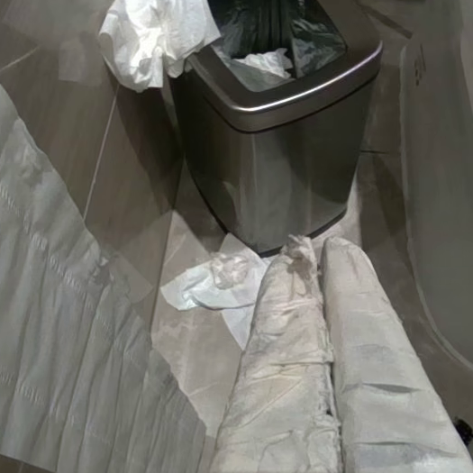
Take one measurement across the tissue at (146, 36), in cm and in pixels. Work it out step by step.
Real span ≈ 10.6 cm
Endpoints: (101, 51), (212, 16)
Span in the image = √((212 - 101)² + (51 - 16)²) = 116 px
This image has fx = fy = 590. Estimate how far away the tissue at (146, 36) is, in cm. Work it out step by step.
Distance from the camera = focal length × real span / span in the image = 590 × 10.6 / 116 = 53.9 cm
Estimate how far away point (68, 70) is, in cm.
46.1
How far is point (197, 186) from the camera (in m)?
0.795
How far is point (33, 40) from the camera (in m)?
0.399
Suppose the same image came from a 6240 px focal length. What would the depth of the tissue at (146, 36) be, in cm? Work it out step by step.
Distance from the camera = focal length × real span / span in the image = 6240 × 10.6 / 116 = 570.2 cm
